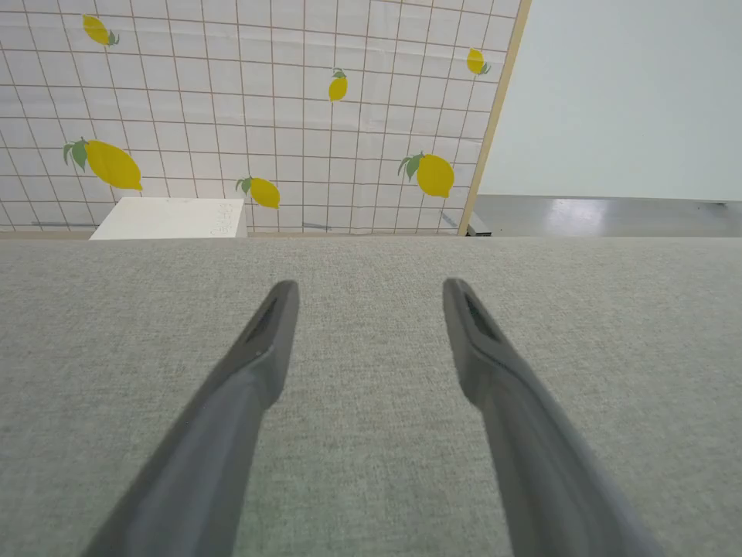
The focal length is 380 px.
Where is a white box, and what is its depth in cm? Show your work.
Pixel: (171, 219)
Endpoints: (105, 218), (244, 216)
Span in the image = √((244 - 105)² + (218 - 216)²) = 139 px
Actual span ≈ 23.2 cm
Depth = focal length · actual span / span in the image = 380 · 23.2 / 139 = 63.4 cm
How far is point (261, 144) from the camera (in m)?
0.68
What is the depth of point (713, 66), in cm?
90.8
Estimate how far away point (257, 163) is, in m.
0.70
